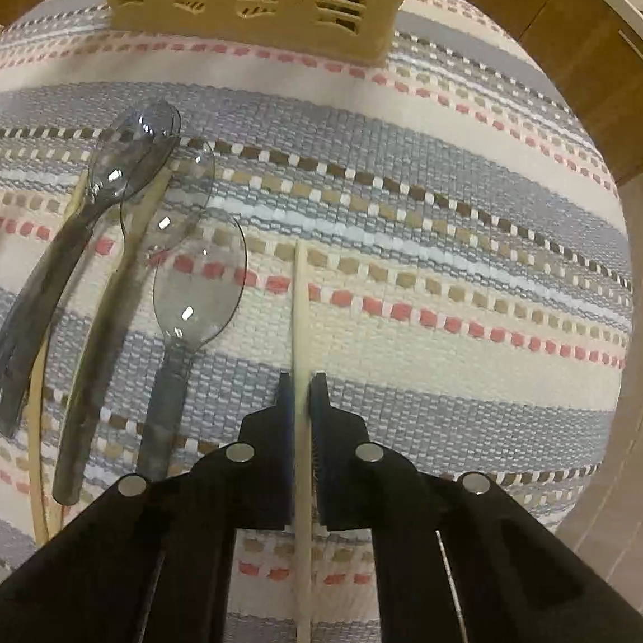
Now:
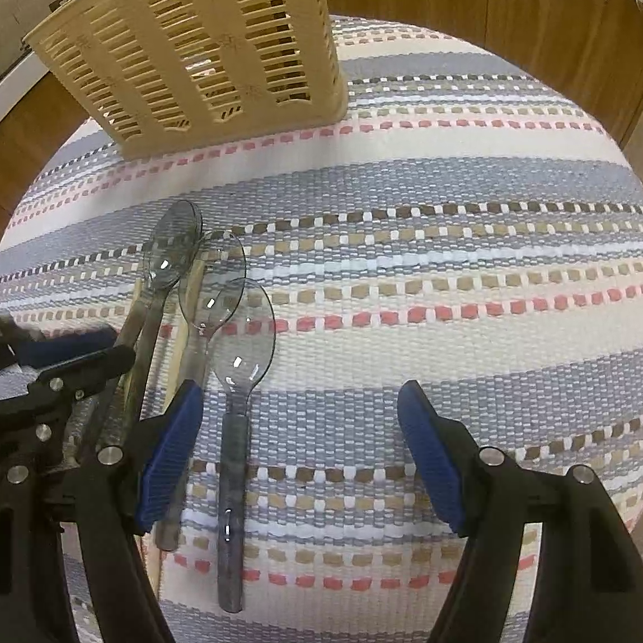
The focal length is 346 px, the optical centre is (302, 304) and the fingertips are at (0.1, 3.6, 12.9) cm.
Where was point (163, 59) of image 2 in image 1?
out of view
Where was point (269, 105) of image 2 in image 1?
[306, 19]
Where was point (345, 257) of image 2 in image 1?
[341, 219]
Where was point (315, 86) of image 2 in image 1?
[369, 21]
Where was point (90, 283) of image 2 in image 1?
[28, 163]
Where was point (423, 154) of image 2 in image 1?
[452, 140]
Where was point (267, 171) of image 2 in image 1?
[276, 89]
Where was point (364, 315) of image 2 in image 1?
[345, 294]
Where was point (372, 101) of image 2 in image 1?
[415, 61]
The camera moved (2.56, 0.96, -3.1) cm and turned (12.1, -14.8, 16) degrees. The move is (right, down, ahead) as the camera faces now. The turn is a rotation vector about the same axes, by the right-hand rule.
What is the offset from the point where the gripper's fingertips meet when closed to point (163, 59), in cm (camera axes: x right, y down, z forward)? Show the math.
In image 1: out of view, so can't triangulate
Depth by eye ~ 15.5 cm
Right of the camera ~ -8.3 cm
Down from the camera ~ -14.6 cm
Offset = (right, down, depth) - fingertips = (-8.3, -14.6, 15.5) - (0.1, 3.6, 12.9) = (-8.4, -18.2, 2.6) cm
Between the fingers? no
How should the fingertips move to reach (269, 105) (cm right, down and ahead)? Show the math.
In image 1: (306, 19)
Lens distortion: too large to triangulate
Depth by eye ~ 19.5 cm
Right of the camera ~ -2.1 cm
Down from the camera ~ -12.8 cm
Offset = (right, down, depth) - fingertips = (-2.1, -12.8, 19.5) - (0.1, 3.6, 12.9) = (-2.2, -16.4, 6.6) cm
Between the fingers? no
